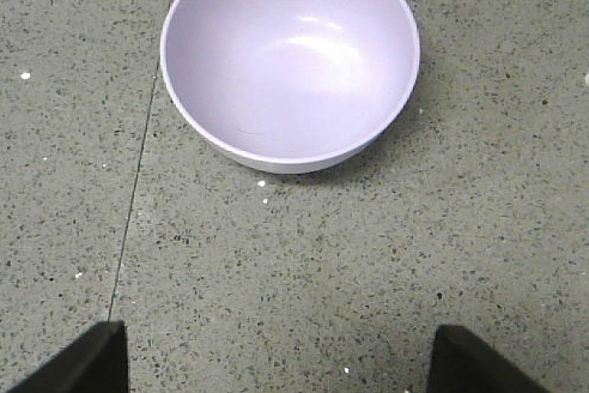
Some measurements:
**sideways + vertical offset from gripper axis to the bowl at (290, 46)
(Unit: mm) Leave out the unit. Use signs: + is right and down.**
(7, -40)

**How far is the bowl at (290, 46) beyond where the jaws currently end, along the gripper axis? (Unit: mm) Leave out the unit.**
270

